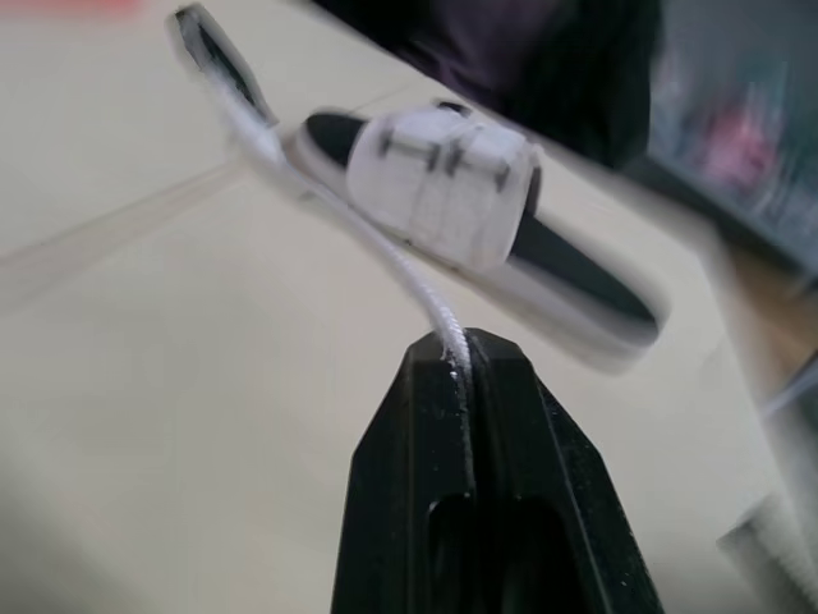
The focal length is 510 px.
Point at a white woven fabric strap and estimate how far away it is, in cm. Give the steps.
Location: (436, 175)
Endpoints: (353, 153), (522, 209)
Size in the image = √((522 − 353)² + (209 − 153)²) = 178 px
Real size ≈ 10.4 cm
Depth = focal length × real size ÷ size in the image = 510 × 10.4 ÷ 178 = 29.8 cm
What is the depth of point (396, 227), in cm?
30.3
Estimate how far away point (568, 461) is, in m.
0.065
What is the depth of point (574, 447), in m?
0.068
